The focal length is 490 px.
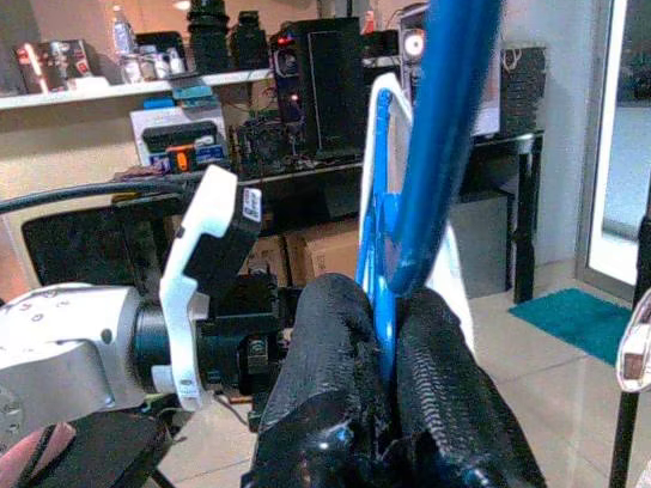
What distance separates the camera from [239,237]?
0.18m

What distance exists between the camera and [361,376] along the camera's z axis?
2.54 inches

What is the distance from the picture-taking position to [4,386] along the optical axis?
207 mm

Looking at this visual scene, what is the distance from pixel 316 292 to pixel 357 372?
2.1cm

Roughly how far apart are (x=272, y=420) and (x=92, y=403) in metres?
0.20

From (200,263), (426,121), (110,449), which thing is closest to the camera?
(426,121)

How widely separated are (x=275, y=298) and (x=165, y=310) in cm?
4.8

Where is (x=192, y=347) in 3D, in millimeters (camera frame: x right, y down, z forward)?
(-58, 45, 211)

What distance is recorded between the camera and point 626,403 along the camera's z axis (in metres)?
0.67

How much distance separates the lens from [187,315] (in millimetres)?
205

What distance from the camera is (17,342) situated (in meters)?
0.21

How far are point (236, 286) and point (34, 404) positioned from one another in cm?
10.1

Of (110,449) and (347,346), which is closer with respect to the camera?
(347,346)

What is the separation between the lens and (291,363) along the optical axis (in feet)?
0.23

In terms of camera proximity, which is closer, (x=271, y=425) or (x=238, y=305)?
(x=271, y=425)

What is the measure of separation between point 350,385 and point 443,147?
32 millimetres

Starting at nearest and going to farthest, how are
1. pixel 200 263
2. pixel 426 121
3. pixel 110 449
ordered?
pixel 426 121, pixel 200 263, pixel 110 449

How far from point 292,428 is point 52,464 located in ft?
3.16

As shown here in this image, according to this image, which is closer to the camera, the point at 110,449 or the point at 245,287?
the point at 245,287

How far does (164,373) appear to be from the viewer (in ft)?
0.73

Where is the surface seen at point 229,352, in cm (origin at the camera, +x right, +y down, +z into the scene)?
(-4.2, 4.8, 21.4)

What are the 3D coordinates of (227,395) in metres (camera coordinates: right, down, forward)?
(-0.046, 0.071, 0.229)

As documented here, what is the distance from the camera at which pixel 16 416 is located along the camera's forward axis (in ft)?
0.70
